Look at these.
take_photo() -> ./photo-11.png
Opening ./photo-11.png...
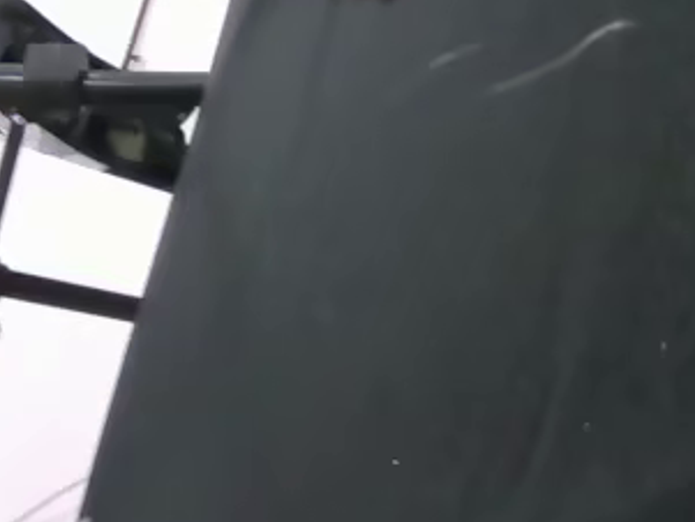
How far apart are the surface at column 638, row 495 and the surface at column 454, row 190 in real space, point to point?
12.7 cm
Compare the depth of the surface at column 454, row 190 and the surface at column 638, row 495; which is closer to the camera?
the surface at column 638, row 495
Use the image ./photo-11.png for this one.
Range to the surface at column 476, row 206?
28.5 cm
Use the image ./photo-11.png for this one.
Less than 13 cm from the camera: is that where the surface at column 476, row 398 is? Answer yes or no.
no
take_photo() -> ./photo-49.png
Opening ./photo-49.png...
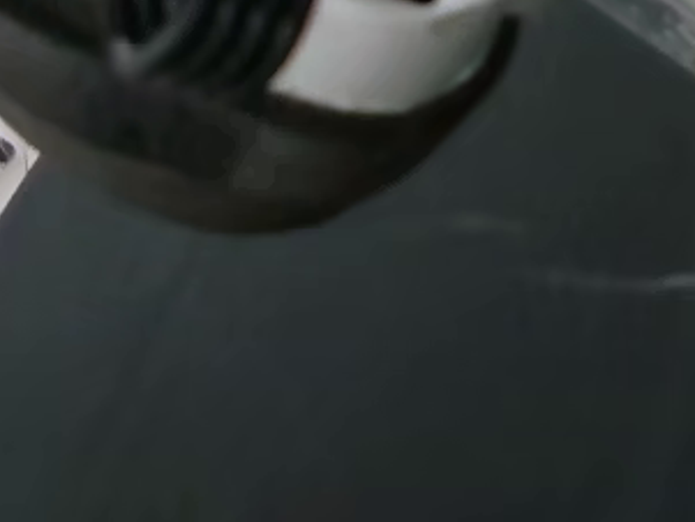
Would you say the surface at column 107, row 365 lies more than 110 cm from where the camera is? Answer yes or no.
no
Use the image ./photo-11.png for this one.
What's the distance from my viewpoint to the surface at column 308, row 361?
37.3 cm
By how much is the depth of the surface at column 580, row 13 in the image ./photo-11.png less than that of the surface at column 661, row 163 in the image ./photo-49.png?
9.0 cm
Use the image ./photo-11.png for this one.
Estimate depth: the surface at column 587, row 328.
21.7 cm
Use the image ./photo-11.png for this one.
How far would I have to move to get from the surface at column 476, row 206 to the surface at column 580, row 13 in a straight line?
4.6 cm
